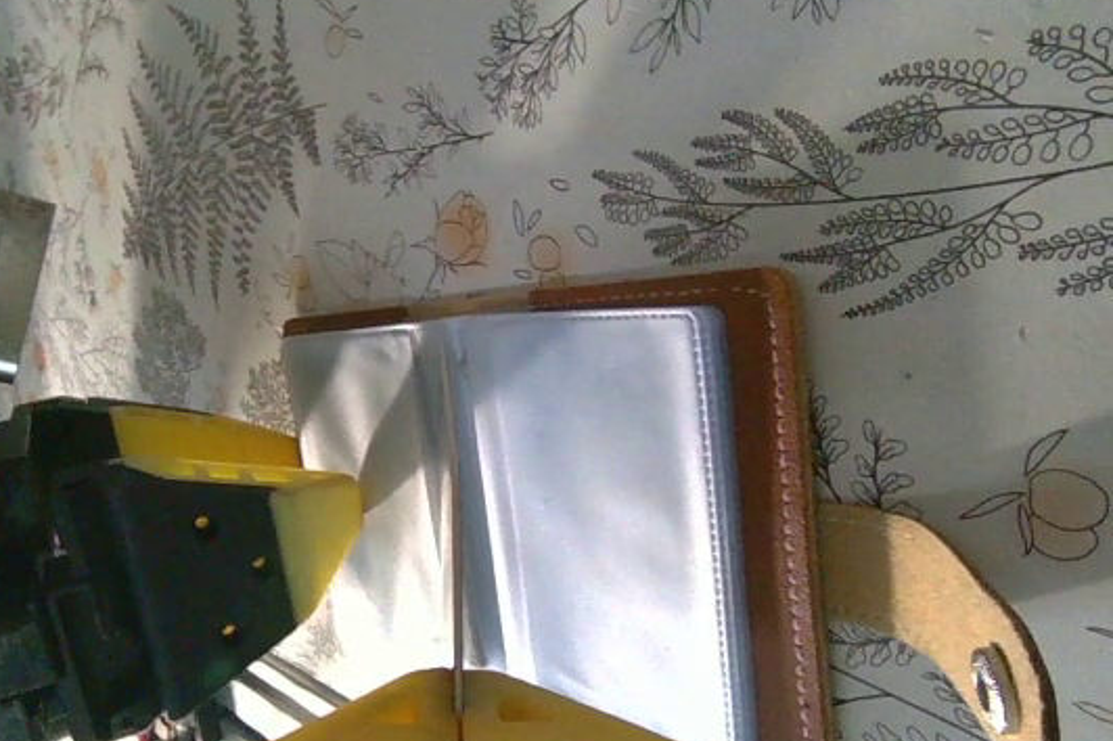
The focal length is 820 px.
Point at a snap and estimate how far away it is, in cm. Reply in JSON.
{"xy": [996, 691], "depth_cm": 12.2}
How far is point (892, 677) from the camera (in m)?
0.137
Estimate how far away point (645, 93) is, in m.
0.148
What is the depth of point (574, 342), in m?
0.159
